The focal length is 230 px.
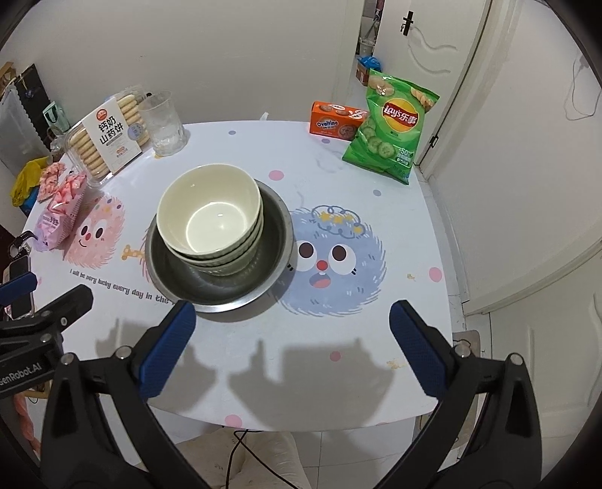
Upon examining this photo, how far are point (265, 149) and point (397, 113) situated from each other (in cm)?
24.3

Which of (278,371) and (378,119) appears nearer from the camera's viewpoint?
(278,371)

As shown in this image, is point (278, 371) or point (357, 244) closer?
point (278, 371)

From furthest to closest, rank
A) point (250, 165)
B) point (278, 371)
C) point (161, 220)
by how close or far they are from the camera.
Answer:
point (250, 165), point (278, 371), point (161, 220)

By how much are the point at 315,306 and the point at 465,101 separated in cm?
126.3

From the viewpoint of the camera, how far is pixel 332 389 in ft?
0.736

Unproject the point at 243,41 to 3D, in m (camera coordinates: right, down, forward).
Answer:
(-0.187, -0.758, 0.651)

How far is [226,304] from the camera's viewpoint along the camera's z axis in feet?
0.716

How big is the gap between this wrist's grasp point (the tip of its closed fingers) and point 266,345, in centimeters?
15.3

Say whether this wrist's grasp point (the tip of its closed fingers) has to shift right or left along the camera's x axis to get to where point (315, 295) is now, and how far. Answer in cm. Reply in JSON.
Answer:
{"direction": "right", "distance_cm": 2.8}

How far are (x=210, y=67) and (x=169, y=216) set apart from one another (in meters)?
0.884

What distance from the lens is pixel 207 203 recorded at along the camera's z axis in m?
0.270

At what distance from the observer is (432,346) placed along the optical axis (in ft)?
0.220

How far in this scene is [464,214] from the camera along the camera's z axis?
96.2 centimetres

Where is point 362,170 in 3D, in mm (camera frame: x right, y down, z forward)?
(125, -116, 386)

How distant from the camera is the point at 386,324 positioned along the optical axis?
0.263 metres

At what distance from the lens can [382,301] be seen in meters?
0.278

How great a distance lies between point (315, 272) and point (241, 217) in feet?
0.381

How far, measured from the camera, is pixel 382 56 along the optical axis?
4.811ft

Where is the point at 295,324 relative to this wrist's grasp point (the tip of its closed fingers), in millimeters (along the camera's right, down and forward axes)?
(3, 68, 133)

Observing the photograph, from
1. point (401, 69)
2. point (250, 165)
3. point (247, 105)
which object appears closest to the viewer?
point (250, 165)

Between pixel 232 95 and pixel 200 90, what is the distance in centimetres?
15.2

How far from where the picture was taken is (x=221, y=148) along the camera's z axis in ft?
1.315

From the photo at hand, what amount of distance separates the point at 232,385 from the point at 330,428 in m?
0.128

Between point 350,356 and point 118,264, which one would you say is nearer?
point 350,356

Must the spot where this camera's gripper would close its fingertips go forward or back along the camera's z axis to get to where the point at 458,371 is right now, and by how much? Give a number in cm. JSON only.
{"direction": "back", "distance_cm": 7.6}

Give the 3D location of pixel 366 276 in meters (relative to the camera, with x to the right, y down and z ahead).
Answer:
(0.099, 0.054, 0.294)
